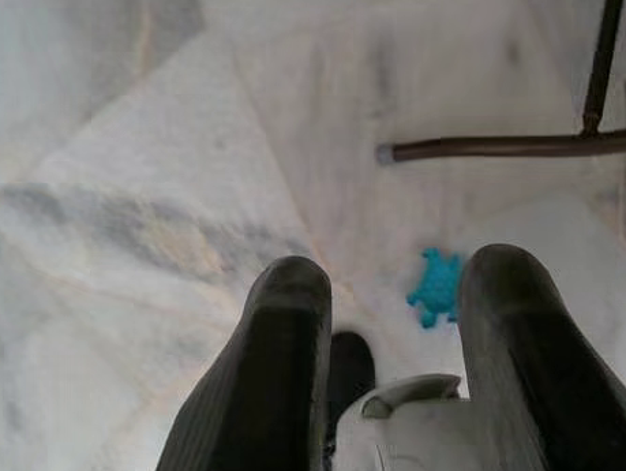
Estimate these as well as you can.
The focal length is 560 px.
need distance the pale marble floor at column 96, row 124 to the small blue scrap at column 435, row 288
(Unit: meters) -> Measured point to point, the pale marble floor at column 96, row 124 and the small blue scrap at column 435, row 288 are 0.444 m apart.
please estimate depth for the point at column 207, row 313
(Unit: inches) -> Measured from the camera, the point at column 207, row 313 is 25.0 in away.
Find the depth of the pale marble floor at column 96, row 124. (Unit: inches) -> The pale marble floor at column 96, row 124 has a depth from the camera of 26.9 in.
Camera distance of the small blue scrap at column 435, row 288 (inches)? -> The small blue scrap at column 435, row 288 lies at roughly 24.3 in from the camera.
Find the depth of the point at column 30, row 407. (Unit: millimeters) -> In camera coordinates, the point at column 30, row 407 has a depth of 632 mm.
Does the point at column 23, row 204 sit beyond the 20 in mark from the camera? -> Yes.
